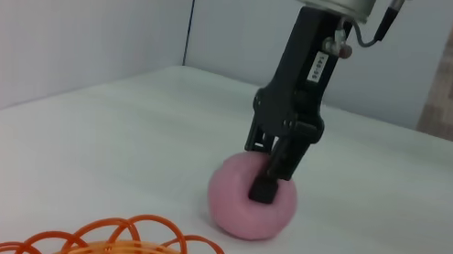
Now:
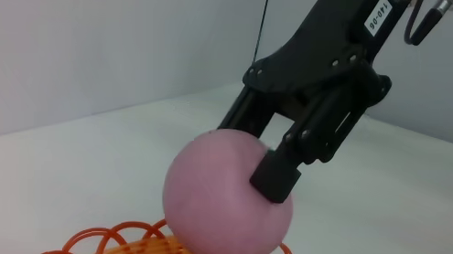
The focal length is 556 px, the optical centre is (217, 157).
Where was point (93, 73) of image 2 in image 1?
[11, 59]
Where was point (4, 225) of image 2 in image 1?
out of view
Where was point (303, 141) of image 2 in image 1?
moved
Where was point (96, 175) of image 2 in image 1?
[16, 173]
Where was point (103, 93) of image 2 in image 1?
[24, 80]
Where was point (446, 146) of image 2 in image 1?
[379, 124]
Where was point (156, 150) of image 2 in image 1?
[84, 141]
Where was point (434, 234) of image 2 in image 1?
[369, 217]
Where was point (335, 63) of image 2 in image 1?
moved
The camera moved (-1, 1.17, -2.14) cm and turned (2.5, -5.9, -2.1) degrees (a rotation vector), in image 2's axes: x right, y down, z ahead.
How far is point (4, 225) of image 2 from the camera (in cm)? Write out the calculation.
In image 1: out of view, so can't triangulate
Depth by eye ≈ 38.5 cm
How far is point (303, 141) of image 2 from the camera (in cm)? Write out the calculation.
In image 1: it moved, so can't triangulate
Depth by eye ≈ 24.9 cm
